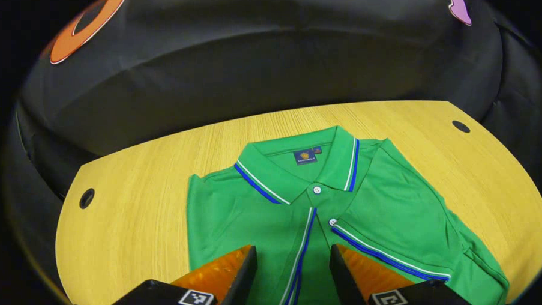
Along whichever side is longest, how long is the collar (centimetres)?

Around 15.4 centimetres

What distance separates the collar located at column 277, row 183 from the green polo shirt located at column 322, row 188 (centimetres)?

Around 5.4 centimetres

How far is the green polo shirt from me, looking through this camera (centimetres)?

Around 22.1 centimetres

